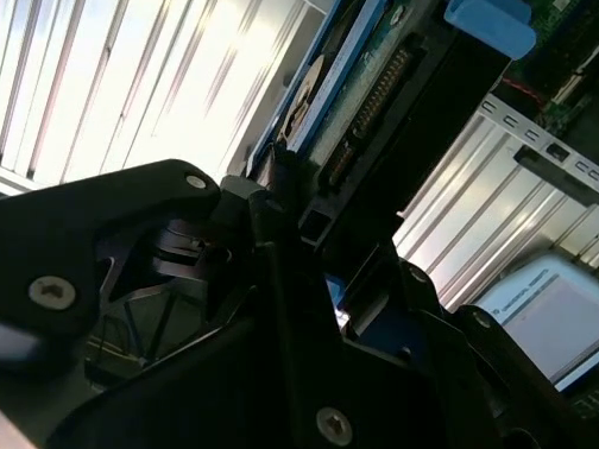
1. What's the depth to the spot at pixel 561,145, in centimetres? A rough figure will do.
37
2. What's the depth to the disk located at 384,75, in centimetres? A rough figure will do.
12
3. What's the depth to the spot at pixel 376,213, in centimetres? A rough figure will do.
13
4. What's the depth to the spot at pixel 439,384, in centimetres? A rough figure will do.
8
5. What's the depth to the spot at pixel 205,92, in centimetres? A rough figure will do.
53
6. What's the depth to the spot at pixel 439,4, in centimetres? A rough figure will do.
11
